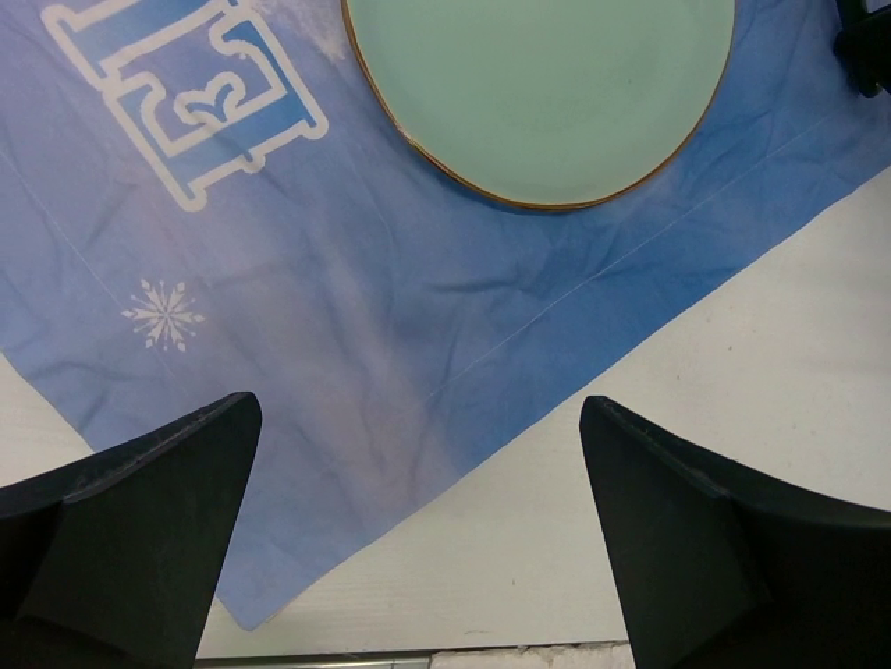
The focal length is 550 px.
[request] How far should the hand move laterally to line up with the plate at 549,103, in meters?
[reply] right by 0.060 m
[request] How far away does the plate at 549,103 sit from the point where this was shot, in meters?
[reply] about 0.272 m
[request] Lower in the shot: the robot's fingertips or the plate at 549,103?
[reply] the robot's fingertips
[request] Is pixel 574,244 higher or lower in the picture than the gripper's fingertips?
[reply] higher
